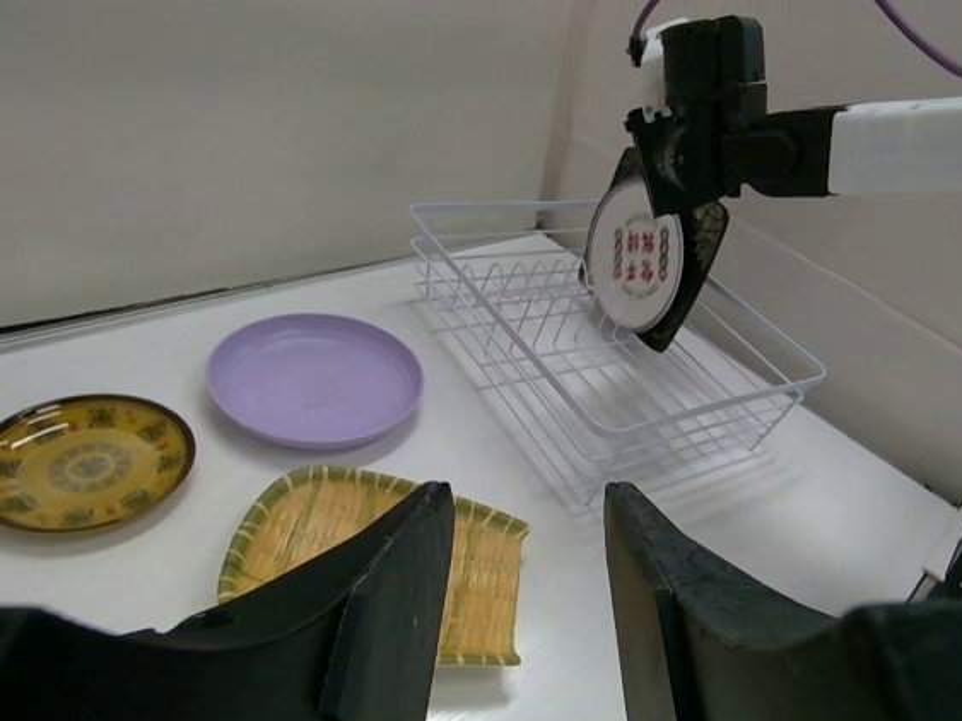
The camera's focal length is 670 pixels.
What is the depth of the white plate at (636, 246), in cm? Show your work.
Real size ~ 17.7 cm
Edges: (634, 180), (634, 330)
Size in pixels = 330 - 180 = 150 px
Depth = focal length * real size / size in pixels = 670 * 17.7 / 150 = 79.1 cm
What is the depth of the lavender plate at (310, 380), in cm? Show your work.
Real size ~ 19.5 cm
Edges: (207, 381), (422, 381)
Size in pixels = 422 - 207 = 215 px
Depth = focal length * real size / size in pixels = 670 * 19.5 / 215 = 60.8 cm
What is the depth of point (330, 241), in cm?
83.3
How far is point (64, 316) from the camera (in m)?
0.66
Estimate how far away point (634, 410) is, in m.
0.75
